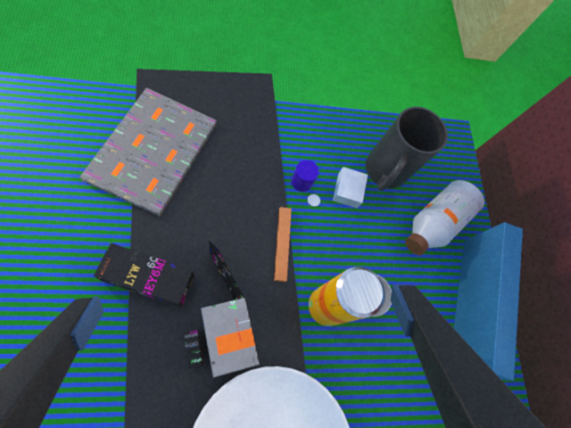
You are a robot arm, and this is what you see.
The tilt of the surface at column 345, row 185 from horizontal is 0°.
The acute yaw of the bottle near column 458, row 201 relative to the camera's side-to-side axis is 42°.
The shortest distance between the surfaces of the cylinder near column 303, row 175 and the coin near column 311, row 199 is 0.8 cm.
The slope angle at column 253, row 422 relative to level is 0°.
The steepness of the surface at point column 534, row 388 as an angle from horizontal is 90°.
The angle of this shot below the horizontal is 67°.
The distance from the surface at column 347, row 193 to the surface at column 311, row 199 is 5.4 cm.
